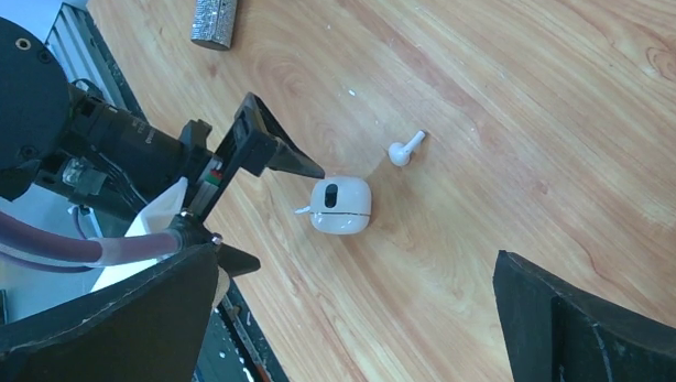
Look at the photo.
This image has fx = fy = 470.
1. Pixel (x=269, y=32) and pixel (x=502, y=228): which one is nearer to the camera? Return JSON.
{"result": "pixel (x=502, y=228)"}
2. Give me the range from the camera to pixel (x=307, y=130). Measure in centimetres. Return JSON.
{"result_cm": 42.3}
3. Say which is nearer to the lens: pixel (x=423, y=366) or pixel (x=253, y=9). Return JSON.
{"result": "pixel (x=423, y=366)"}
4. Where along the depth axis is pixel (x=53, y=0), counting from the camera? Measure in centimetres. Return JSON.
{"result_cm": 78.4}
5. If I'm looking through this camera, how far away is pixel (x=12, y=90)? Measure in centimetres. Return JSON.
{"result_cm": 18.0}
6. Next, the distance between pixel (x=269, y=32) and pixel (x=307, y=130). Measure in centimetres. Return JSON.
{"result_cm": 11.9}
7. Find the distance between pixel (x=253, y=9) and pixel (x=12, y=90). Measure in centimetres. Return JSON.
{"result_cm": 34.5}
